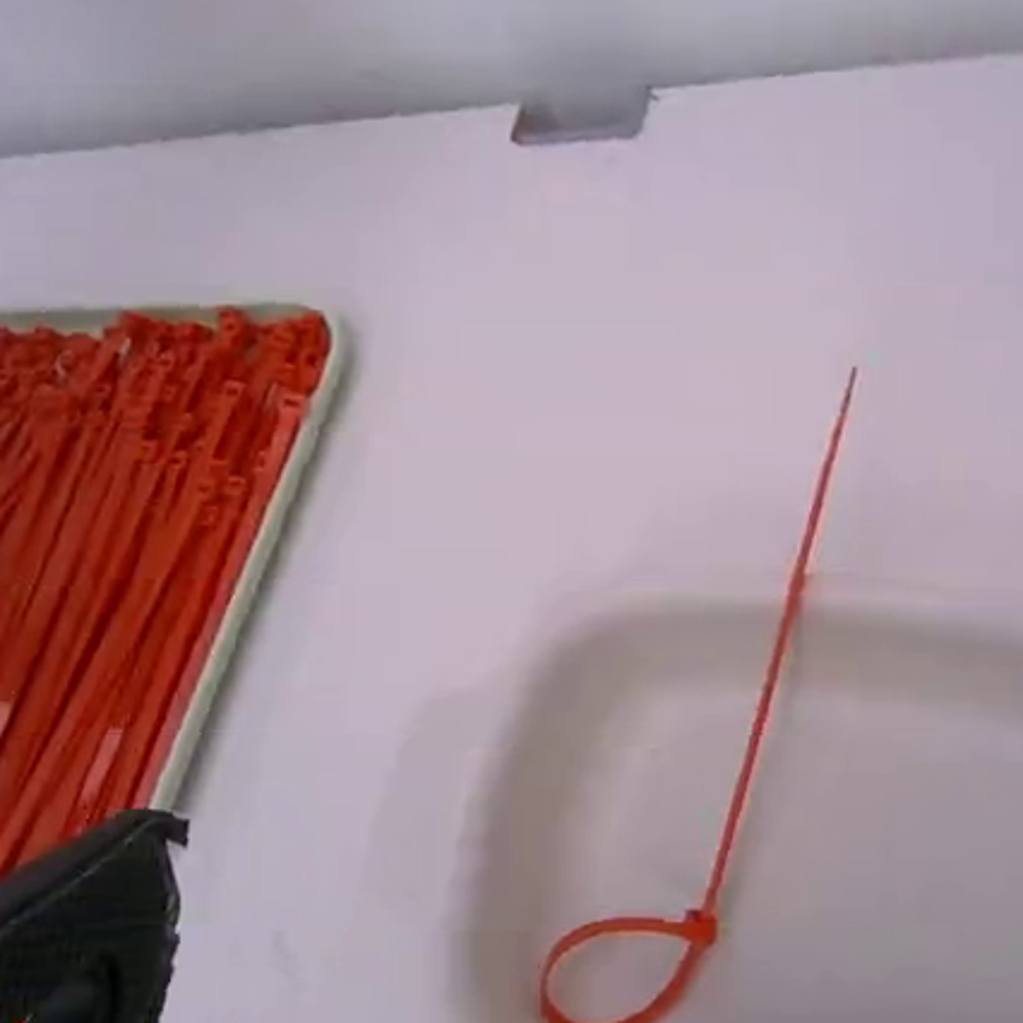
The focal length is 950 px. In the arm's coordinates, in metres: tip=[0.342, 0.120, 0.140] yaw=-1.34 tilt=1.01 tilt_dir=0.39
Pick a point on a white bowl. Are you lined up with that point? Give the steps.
White bowl: at (985, 887)
Where the gripper would land, going straight down: (808, 985)
Gap right in the image ≈ 0.047 m
Gap up in the image ≈ 0.022 m
Image right, in the arm's axes = (cos(yaw), sin(yaw)) = (cos(-1.34), sin(-1.34)) = (0.229, -0.973)
Image up, in the arm's axes = (-sin(yaw), cos(yaw)) = (0.973, 0.229)
Move = gap right × image right + gap up × image up = 0.047 × (0.229, -0.973) + 0.022 × (0.973, 0.229) = (0.032, -0.041) m
New position = tip + move = (0.342, 0.120) + (0.032, -0.041) = (0.374, 0.079) m
Distance to move = √(0.032² + (-0.041)²) = 0.052 m
Lined up (within 0.02 m)? 0.052 ≥ 0.02, so no
